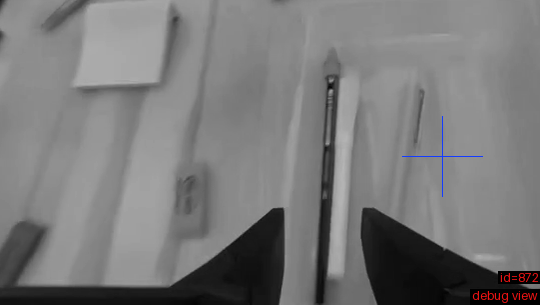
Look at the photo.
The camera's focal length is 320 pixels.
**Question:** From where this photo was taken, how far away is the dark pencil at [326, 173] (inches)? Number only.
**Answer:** 8

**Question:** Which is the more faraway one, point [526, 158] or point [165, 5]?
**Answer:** point [165, 5]

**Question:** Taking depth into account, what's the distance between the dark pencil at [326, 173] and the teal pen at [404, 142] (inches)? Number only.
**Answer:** 2

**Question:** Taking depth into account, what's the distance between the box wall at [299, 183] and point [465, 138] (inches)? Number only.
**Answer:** 4

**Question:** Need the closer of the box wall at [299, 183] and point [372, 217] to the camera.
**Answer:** point [372, 217]

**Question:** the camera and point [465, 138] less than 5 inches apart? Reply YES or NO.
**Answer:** NO.

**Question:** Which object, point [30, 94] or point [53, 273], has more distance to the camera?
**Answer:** point [30, 94]

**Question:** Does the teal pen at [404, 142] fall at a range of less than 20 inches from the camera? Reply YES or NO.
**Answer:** YES.

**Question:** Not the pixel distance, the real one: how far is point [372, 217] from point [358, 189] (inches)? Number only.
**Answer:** 4

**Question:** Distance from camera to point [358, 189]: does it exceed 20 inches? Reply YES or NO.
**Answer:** NO.

